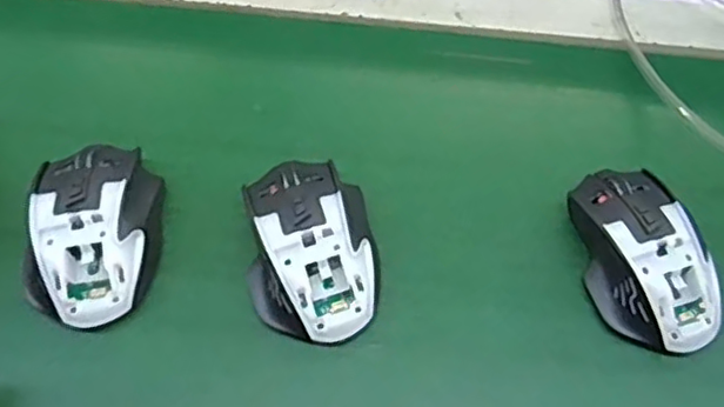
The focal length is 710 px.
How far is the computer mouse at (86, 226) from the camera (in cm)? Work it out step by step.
Endpoints: (94, 144), (94, 330)
Real span ~ 11.1 cm
Span in pixels = 330 - 144 = 186 px
Depth = focal length * real span / span in pixels = 710 * 11.1 / 186 = 42.4 cm
